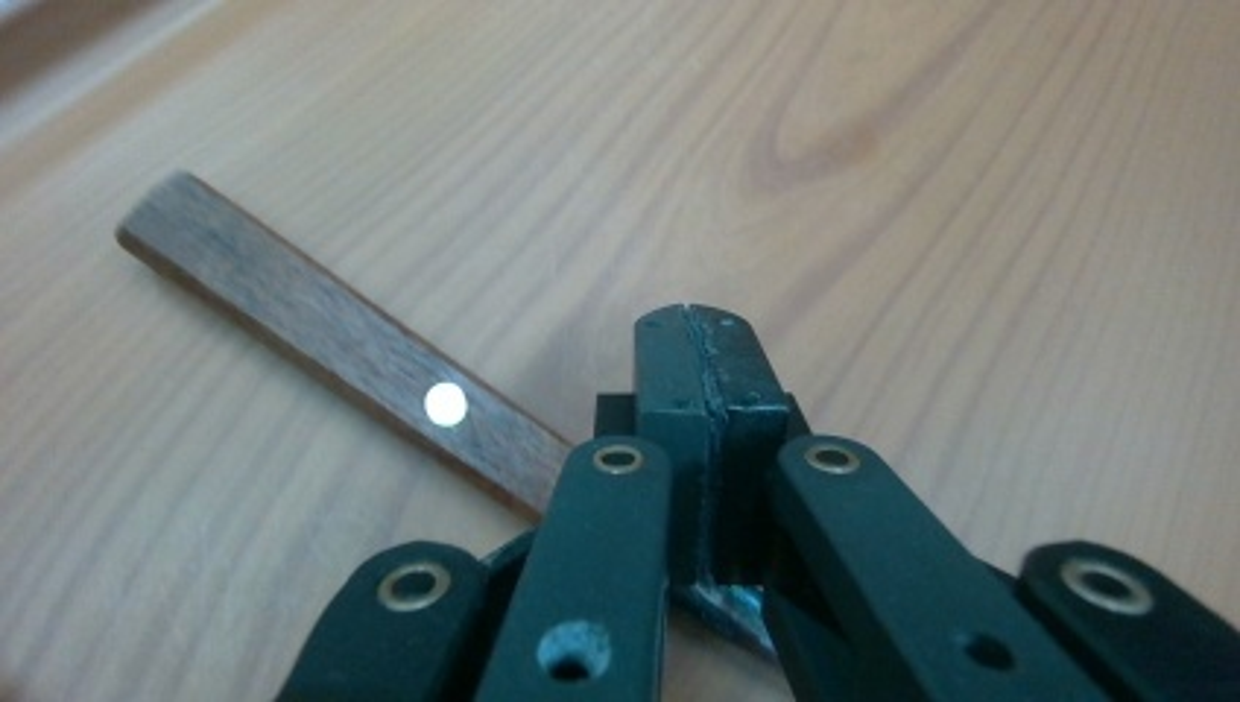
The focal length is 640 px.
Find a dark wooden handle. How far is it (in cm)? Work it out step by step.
Location: (194, 238)
Edge pixels: (324, 379), (373, 306)
Apparent size = sqrt((373 - 324)**2 + (379 - 306)**2) = 88 px
Actual size ~ 1.4 cm
Depth = focal length * actual size / apparent size = 640 * 1.4 / 88 = 10.2 cm
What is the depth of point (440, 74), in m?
0.133
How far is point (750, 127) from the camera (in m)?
0.141
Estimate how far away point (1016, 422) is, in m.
0.126
